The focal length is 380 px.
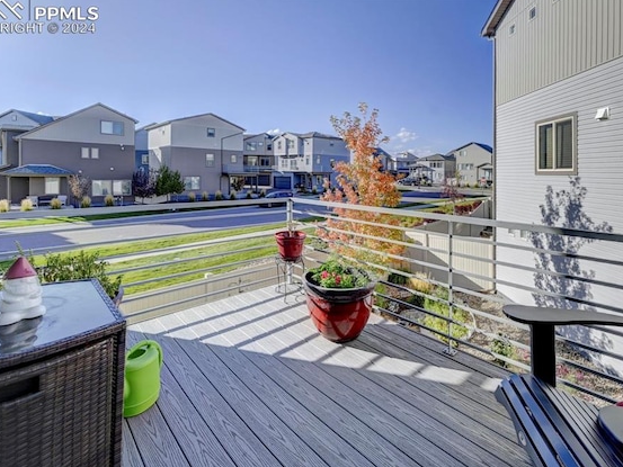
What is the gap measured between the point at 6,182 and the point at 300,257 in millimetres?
20154

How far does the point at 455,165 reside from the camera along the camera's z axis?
2135 centimetres

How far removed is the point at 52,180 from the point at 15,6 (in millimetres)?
17828

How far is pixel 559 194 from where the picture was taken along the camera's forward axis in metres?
6.21

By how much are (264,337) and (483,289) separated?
6.85 metres

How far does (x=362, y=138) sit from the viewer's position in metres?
8.55

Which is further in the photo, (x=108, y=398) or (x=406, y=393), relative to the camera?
(x=406, y=393)

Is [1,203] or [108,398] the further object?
[1,203]

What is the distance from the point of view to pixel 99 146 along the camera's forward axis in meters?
19.9

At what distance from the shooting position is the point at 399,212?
3.02 meters

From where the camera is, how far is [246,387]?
2.26 meters

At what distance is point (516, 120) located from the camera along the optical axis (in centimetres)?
737

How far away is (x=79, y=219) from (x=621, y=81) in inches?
704

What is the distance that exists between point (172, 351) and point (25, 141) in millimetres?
20658

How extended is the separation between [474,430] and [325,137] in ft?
102

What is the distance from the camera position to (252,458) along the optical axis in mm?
1689

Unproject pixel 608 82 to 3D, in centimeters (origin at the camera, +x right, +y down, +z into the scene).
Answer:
(427, -217, 536)

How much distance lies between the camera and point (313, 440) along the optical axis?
5.92 ft

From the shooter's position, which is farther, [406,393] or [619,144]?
[619,144]

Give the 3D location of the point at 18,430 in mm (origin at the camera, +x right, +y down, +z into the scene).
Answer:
(-788, 531, 1032)

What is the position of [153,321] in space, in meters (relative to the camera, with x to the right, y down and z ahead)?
(-1.35, 0.75, 3.27)

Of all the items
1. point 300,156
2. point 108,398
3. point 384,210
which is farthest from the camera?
point 300,156

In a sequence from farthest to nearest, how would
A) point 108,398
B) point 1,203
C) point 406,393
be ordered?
point 1,203 > point 406,393 > point 108,398
